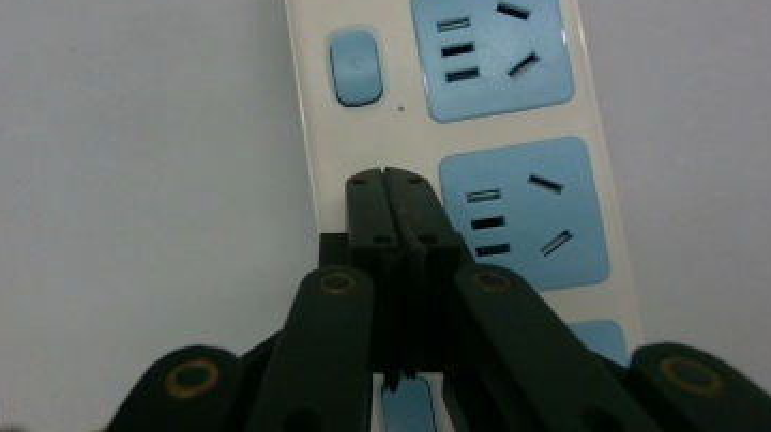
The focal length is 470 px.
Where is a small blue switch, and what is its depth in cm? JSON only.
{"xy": [354, 52], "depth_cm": 11.4}
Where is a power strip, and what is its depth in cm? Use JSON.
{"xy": [442, 65], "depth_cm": 11.2}
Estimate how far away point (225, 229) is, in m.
0.147
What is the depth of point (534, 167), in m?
0.108
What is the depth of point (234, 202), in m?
0.147
